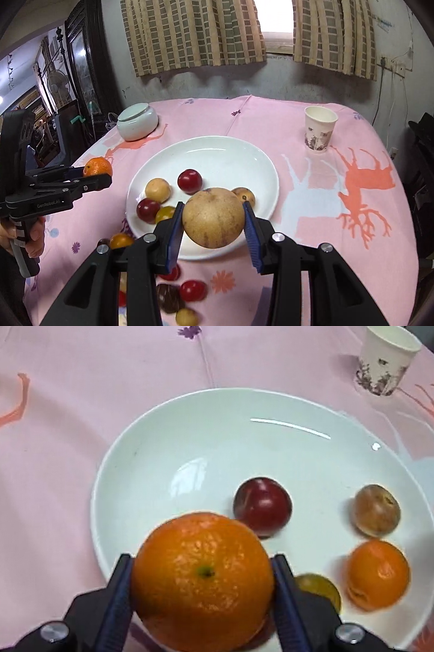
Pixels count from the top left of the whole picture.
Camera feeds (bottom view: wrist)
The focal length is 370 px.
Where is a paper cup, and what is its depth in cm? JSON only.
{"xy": [386, 357], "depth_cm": 36.3}
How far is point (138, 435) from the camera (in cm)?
28.1
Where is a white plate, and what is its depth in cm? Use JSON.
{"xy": [201, 435], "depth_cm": 31.0}
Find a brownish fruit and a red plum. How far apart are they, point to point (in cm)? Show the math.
Brownish fruit: pixel (377, 509), depth ≈ 24.8 cm
Red plum: pixel (262, 505), depth ≈ 23.6 cm
Difference across the image ≈ 8.9 cm
Depth difference = 24.8 - 23.6 = 1.2 cm
Straight-line distance = √(difference across the image² + depth difference²) = √(8.9² + 1.2²) = 9.0 cm
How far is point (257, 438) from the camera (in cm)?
32.0
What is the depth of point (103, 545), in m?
0.21
